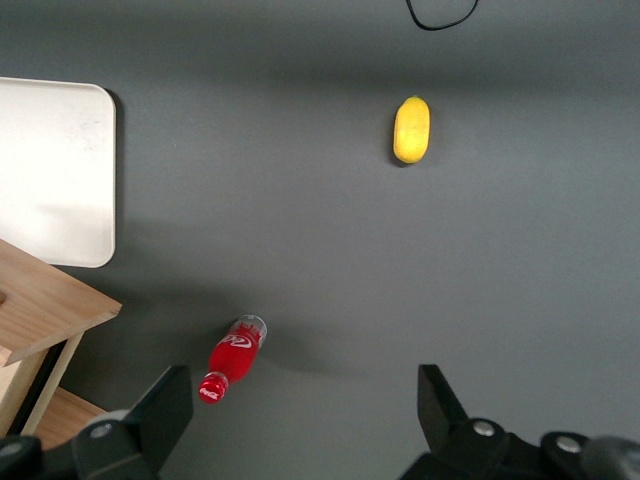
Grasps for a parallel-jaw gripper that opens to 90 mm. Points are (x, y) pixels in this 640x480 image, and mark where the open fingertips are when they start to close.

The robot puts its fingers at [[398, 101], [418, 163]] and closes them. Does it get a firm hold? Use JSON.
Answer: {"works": true}

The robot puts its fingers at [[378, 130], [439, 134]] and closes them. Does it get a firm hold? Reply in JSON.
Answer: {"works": true}

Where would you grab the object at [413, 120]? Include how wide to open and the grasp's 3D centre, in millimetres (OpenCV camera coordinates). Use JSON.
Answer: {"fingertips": [[385, 130], [432, 132]], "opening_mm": 65, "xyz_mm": [117, -152, 536]}

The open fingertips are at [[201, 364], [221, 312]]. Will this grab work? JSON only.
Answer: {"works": false, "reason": "misses"}

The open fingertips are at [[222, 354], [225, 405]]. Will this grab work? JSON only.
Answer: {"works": true}

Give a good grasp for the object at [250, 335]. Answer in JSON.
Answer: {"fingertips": [[205, 361], [236, 390]]}

